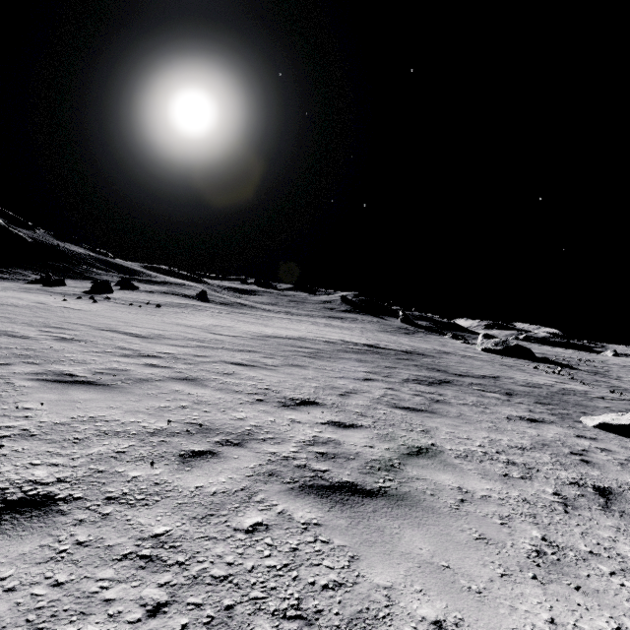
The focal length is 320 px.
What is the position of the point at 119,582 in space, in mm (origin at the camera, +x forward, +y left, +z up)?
(1535, 952, -1302)

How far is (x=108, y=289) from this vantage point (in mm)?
31422

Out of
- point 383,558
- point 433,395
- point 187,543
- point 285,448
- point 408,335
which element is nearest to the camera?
point 187,543

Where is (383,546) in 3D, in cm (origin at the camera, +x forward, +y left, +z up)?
(214, -47, -158)

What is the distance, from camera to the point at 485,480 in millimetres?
3592

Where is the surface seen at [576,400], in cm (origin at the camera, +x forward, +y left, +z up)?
(1258, -1044, -340)

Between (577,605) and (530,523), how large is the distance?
3.19ft

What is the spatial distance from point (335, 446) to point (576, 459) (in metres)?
4.18

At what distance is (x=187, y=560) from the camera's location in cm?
174

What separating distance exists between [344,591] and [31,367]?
5557mm

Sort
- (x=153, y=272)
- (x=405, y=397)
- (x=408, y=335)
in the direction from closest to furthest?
(x=405, y=397)
(x=408, y=335)
(x=153, y=272)

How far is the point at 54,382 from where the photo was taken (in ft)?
14.3

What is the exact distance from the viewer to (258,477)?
2.76 m

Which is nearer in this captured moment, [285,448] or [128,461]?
[128,461]

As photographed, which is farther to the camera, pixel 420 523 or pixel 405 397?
pixel 405 397

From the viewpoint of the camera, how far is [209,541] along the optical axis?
1.90 meters

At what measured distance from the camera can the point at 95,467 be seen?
2.48 metres

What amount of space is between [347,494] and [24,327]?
9.77m

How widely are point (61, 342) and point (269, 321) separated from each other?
20.3 meters

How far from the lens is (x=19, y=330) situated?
7762 millimetres

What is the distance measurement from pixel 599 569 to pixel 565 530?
516 mm

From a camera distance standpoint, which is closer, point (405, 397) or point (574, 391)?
point (405, 397)

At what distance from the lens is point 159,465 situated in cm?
268
